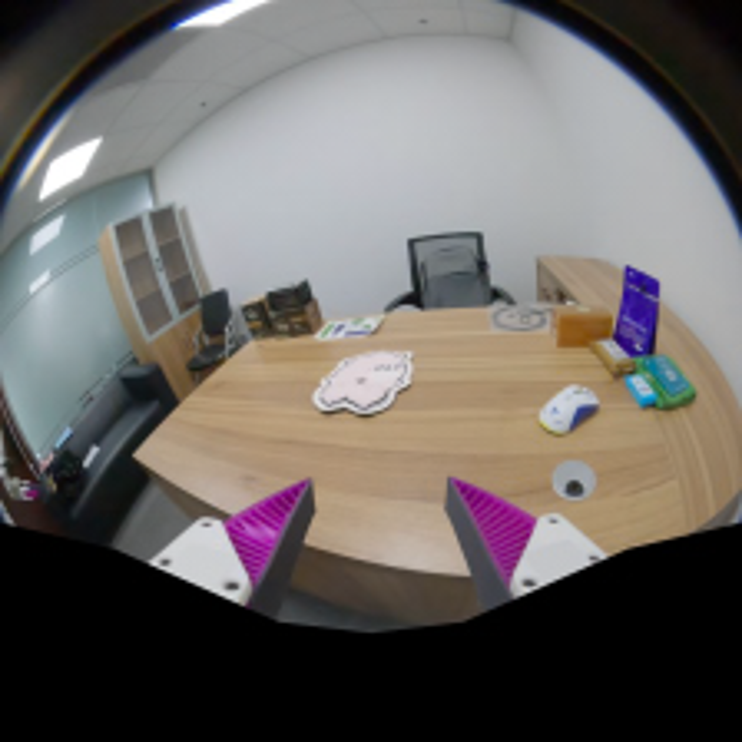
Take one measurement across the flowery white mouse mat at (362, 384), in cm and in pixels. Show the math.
Real span ≈ 19.4 cm
Opposite edges: (319, 384), (409, 384)
Span in the image = 409 - 319 = 90 px
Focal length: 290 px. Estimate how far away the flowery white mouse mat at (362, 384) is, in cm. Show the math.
Distance from the camera = focal length * real span / span in the image = 290 * 19.4 / 90 = 62.5 cm
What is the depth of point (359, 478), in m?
0.392
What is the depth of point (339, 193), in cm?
174.1
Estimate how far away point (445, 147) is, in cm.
136.8
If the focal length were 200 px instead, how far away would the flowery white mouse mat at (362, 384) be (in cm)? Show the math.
Distance from the camera = focal length * real span / span in the image = 200 * 19.4 / 90 = 43.1 cm
